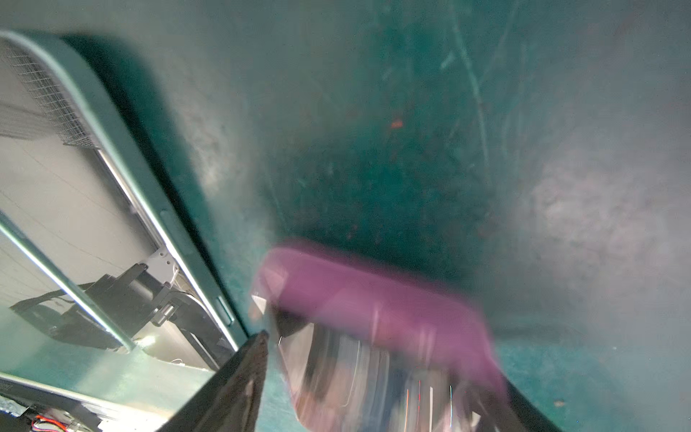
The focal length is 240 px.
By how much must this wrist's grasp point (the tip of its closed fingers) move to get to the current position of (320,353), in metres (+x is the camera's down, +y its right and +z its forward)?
(0.002, -0.013, -0.001)

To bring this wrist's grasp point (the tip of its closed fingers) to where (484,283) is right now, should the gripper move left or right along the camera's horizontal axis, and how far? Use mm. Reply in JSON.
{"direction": "right", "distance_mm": 42}

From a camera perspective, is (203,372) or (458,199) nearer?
(458,199)

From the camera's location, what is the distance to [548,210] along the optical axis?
0.06m

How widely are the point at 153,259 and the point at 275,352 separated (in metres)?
0.06

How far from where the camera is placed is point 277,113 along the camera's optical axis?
0.205 feet

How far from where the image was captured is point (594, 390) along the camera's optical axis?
0.10 metres

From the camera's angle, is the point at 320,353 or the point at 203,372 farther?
the point at 203,372

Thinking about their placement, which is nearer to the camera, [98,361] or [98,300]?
[98,300]

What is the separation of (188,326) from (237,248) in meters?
0.06

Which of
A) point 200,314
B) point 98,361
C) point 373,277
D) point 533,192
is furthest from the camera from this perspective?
point 98,361

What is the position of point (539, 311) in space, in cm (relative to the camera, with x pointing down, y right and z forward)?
(3.2, 6.0, 8.0)

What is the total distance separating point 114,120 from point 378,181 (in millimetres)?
72

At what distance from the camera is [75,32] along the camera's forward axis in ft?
0.20

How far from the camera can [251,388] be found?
3.28 inches

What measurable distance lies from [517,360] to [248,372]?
100mm

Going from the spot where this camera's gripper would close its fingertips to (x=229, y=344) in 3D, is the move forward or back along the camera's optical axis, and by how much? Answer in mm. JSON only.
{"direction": "forward", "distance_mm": 21}

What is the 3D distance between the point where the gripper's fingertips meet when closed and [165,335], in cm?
10.7

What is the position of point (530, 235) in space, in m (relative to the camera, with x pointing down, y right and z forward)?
(0.007, 0.048, 0.067)

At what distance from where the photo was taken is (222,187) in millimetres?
78

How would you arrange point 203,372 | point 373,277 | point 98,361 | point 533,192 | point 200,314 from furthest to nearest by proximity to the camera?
point 98,361 → point 203,372 → point 200,314 → point 373,277 → point 533,192

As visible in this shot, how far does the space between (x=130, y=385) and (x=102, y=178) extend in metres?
0.21

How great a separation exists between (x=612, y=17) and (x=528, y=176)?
0.03 meters

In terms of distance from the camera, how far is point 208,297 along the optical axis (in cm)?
9.6

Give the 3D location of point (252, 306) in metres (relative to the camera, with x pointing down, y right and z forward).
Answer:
(0.041, -0.047, 0.108)

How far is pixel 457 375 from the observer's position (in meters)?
0.08

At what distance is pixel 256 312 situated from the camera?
0.362 feet
